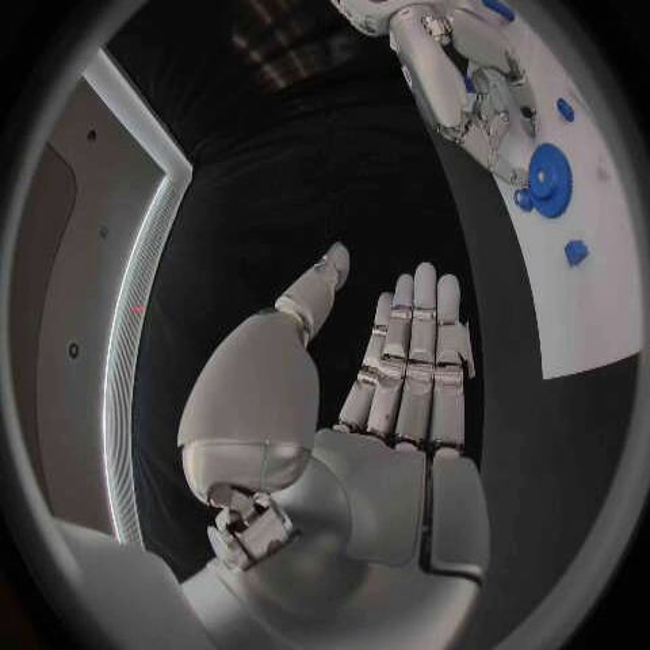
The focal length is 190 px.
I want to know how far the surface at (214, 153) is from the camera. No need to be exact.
approximately 118 cm
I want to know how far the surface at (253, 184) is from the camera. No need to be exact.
approximately 89 cm
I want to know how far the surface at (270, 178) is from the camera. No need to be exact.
approximately 85 cm
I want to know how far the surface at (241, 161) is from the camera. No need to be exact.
approximately 101 cm
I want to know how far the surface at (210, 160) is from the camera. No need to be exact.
approximately 122 cm
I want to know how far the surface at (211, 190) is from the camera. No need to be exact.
approximately 105 cm
